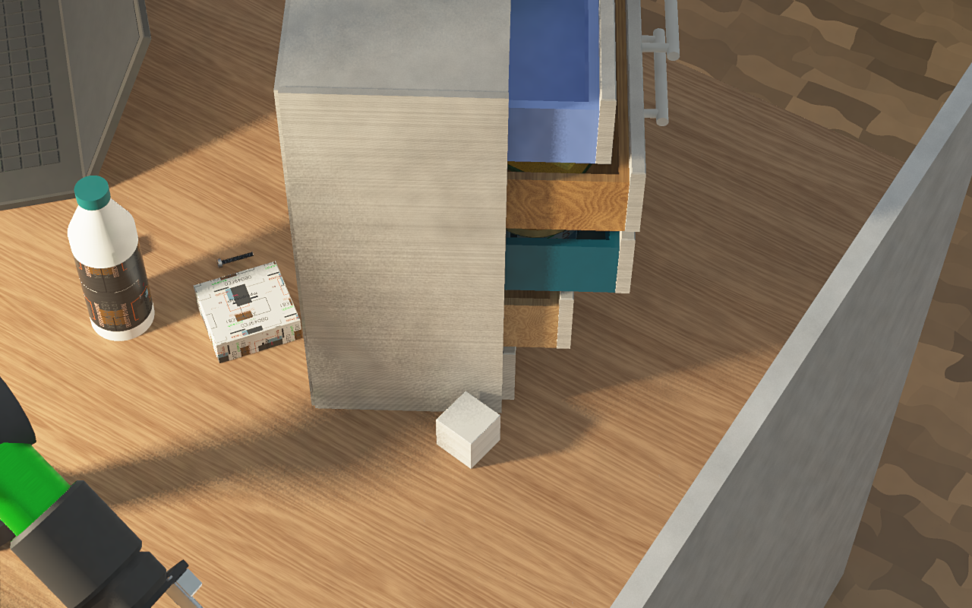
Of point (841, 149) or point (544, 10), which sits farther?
point (841, 149)

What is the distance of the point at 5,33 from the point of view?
6.575 feet

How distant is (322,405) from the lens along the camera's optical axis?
172.5 cm

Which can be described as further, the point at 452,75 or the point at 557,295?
the point at 557,295

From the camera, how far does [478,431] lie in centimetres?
166.5

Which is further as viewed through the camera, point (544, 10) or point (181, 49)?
point (181, 49)

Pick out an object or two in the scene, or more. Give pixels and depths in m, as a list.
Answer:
- bolt (233, 259): 1.827 m
- bottle (109, 263): 1.682 m

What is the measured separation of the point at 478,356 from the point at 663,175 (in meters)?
0.359

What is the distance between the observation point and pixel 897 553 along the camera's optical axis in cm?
256.9

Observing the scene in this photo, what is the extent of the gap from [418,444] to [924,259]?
0.552 metres

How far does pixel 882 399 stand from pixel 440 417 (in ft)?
2.048

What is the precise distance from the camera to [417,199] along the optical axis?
1.488 metres

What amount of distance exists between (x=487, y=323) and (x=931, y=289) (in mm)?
626

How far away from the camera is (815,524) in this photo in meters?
2.043

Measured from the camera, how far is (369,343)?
1.646 metres

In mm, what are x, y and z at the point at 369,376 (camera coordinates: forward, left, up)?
(1686, 105, -65)

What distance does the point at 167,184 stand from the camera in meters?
1.893

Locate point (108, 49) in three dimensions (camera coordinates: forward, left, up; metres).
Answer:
(1.835, 0.371, 0.250)
